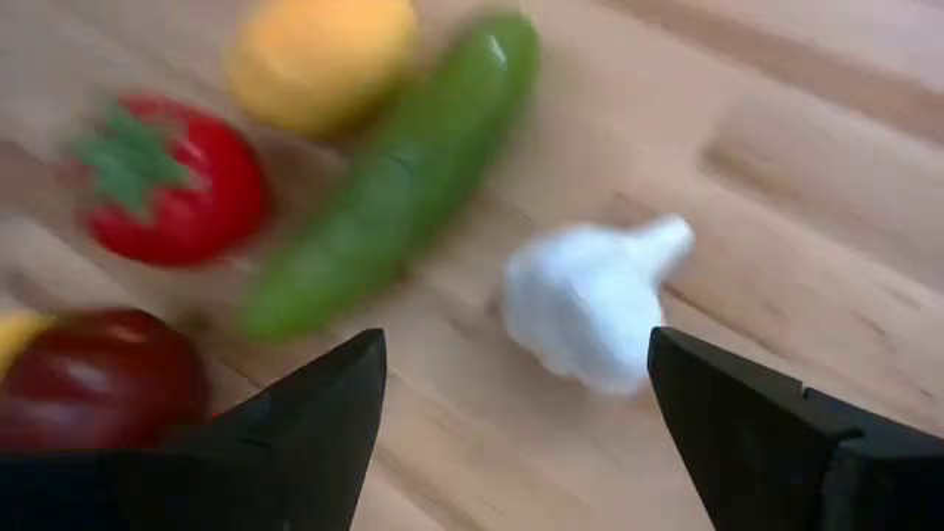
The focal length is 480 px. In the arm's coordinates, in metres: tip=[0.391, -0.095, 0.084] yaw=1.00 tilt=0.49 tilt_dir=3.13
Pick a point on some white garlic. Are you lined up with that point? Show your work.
White garlic: pixel (590, 303)
Spot straight below the gripper: (556, 331)
Gap right in the picture: about 0.012 m
Gap up in the picture: about 0.010 m
Picture right, in the arm's axes = (cos(yaw), sin(yaw)) = (cos(1.00), sin(1.00)) = (0.540, 0.841)
Picture up, in the arm's axes = (-sin(yaw), cos(yaw)) = (-0.841, 0.540)
Move = gap right * picture right + gap up * picture up = 0.012 * (0.540, 0.841) + 0.010 * (-0.841, 0.540) = (-0.002, 0.015) m
Goal = tip + move = (0.391, -0.095) + (-0.002, 0.015) = (0.389, -0.080) m
Distance to move = sqrt((-0.002)^2 + 0.015^2) = 0.015 m
Lined up (within 0.02 m)? 0.015 < 0.02, so yes
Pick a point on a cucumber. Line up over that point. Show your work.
Cucumber: pixel (391, 168)
Spot straight below the gripper: (556, 331)
Gap right in the picture: about -0.060 m
Gap up in the picture: about 0.059 m
Picture right, in the arm's axes = (cos(yaw), sin(yaw)) = (cos(1.00), sin(1.00)) = (0.540, 0.841)
Picture up, in the arm's axes = (-sin(yaw), cos(yaw)) = (-0.841, 0.540)
Move = gap right * picture right + gap up * picture up = -0.060 * (0.540, 0.841) + 0.059 * (-0.841, 0.540) = (-0.082, -0.019) m
Goal = tip + move = (0.391, -0.095) + (-0.082, -0.019) = (0.309, -0.114) m
Distance to move = sqrt((-0.082)^2 + (-0.019)^2) = 0.084 m
Lined up before the move (within 0.02 m)? 0.084 >= 0.02, so no
